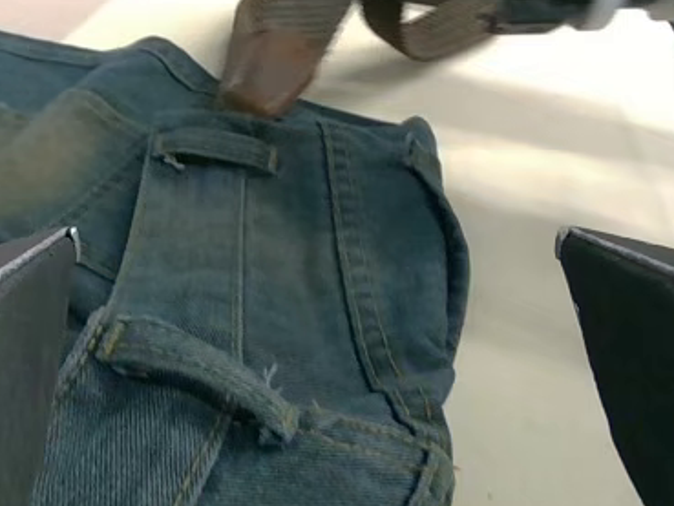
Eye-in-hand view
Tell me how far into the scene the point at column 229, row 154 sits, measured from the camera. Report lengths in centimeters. 30.2 centimeters.
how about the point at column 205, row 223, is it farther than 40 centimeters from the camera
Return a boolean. False
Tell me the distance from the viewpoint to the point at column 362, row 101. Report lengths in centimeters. 40.2 centimeters.
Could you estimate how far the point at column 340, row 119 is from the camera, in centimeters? 37.6 centimeters.
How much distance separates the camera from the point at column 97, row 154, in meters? 0.302 meters.
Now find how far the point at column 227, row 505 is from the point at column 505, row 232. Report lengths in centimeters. 19.1 centimeters.
